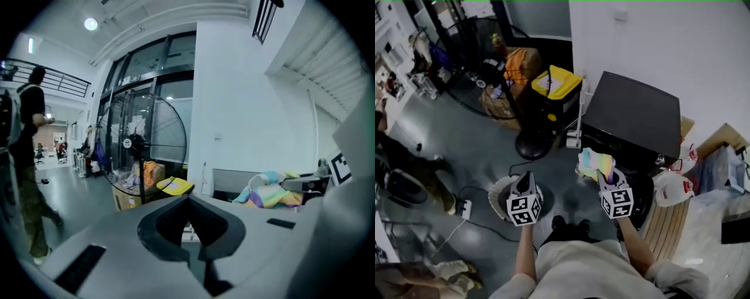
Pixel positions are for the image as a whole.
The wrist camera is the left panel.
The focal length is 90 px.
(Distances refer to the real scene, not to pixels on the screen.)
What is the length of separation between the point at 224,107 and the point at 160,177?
1425 mm

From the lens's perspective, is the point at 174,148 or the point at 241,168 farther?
the point at 174,148

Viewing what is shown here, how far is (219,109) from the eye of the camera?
1.10 metres

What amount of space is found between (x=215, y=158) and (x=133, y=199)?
44.30 inches

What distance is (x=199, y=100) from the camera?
115.1 cm

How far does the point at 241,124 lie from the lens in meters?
1.04

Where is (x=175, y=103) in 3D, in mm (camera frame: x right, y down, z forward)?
(-208, -951, 1611)

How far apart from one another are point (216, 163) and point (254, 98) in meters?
1.10

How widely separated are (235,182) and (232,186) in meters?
0.08

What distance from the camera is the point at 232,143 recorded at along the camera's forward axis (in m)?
1.09

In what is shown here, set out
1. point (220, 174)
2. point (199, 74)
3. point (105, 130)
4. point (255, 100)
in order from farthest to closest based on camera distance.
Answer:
1. point (105, 130)
2. point (199, 74)
3. point (255, 100)
4. point (220, 174)

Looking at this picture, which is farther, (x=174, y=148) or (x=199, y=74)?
(x=174, y=148)

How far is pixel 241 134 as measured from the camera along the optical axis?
1051 millimetres

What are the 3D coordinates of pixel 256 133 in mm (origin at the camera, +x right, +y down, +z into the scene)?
(943, -246, 994)

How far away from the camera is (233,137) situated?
1.08m

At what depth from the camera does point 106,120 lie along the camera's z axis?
2086 millimetres

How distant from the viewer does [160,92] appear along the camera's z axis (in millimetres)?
1756
